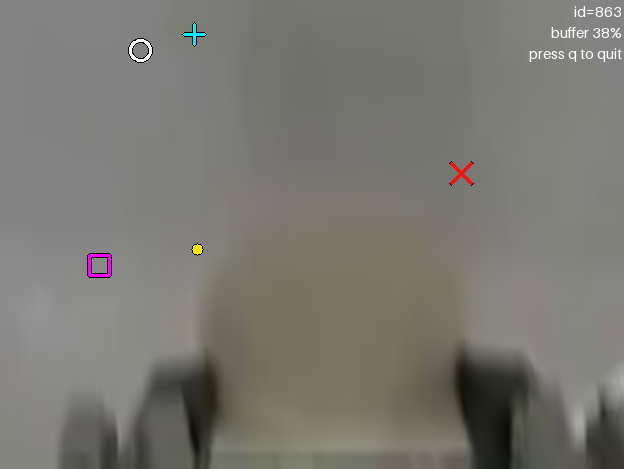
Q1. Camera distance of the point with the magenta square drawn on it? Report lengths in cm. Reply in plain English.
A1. The point with the magenta square drawn on it is at a depth of 25.3 cm.

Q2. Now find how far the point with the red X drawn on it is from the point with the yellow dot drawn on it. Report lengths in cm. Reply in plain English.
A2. The point with the red X drawn on it lies at a distance from the point with the yellow dot drawn on it of about 8.4 cm.

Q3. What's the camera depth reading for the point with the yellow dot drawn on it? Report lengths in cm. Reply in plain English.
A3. In this image, the depth of the point with the yellow dot drawn on it is roughly 25.8 cm.

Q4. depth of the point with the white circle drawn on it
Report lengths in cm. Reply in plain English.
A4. From where the picture was taken, the point with the white circle drawn on it is about 24.6 cm away.

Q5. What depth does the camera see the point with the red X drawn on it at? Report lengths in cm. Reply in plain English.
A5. The point with the red X drawn on it is at a depth of 27.5 cm.

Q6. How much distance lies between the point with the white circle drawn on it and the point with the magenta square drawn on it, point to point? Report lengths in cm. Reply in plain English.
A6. A straight line from the point with the white circle drawn on it to the point with the magenta square drawn on it would be 6.2 cm long.

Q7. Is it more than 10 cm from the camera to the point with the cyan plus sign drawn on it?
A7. yes

